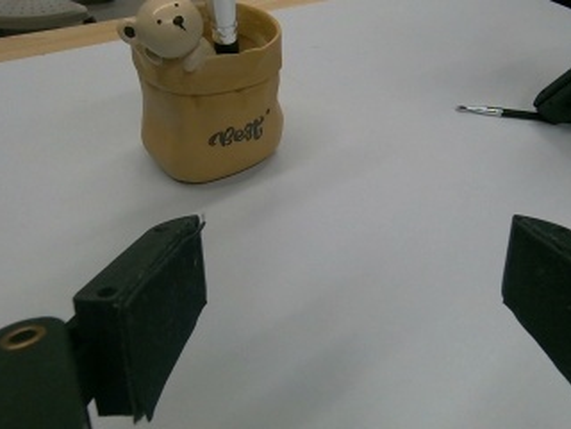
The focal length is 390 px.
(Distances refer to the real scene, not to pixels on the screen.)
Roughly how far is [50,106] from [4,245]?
0.413 feet

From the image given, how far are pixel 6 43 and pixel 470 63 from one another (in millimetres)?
441

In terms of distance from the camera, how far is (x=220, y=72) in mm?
191

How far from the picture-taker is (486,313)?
0.184 m

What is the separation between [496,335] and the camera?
0.177m

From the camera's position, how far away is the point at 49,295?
186 mm

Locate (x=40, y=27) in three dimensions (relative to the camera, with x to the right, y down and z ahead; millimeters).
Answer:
(-925, -707, 1532)

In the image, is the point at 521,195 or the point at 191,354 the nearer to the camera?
the point at 191,354

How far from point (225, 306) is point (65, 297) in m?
0.074

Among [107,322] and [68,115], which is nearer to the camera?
[107,322]

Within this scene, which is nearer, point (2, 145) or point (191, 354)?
point (191, 354)

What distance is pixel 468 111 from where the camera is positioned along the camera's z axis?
30.6cm

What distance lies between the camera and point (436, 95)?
32.0cm

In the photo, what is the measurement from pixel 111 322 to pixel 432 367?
0.147m

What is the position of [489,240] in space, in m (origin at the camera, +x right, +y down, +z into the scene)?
(0.119, 0.015, 0.216)

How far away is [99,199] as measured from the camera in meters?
0.228

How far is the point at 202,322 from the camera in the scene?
0.587 feet

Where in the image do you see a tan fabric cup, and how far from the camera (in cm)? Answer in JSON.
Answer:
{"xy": [209, 99], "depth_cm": 19.8}

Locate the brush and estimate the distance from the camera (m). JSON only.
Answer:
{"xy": [507, 113], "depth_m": 0.303}
